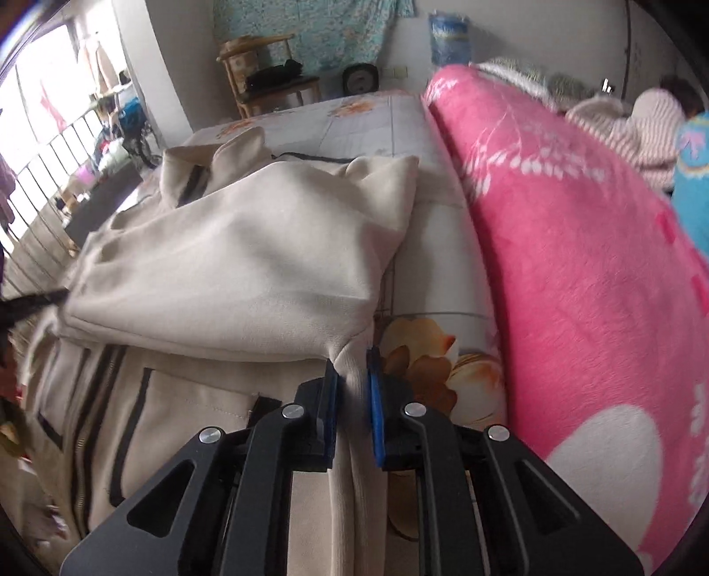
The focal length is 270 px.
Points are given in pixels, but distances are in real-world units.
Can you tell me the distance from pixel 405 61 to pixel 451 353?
1963 mm

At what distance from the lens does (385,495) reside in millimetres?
92

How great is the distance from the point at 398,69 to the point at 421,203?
1.85 metres

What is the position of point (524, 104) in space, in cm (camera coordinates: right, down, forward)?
(27.9, -30.4, 29.4)

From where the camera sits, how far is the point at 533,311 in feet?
0.44

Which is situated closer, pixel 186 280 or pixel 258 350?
pixel 258 350

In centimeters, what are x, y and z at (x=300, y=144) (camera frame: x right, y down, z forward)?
(-7.4, -21.5, 34.8)

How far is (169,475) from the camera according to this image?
0.154 ft

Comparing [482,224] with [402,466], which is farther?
[482,224]

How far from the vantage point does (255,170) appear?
281 millimetres

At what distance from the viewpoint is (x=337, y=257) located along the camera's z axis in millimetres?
157

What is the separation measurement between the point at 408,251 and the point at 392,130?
0.23m

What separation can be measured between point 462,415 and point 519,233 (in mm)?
135

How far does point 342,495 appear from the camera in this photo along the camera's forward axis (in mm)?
91

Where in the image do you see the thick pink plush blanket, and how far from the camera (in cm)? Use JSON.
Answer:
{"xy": [576, 266], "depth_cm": 12.6}

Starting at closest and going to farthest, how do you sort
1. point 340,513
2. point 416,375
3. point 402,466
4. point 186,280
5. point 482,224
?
point 402,466 < point 340,513 < point 416,375 < point 186,280 < point 482,224

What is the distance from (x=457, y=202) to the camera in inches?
8.07

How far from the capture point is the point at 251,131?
28.2 cm
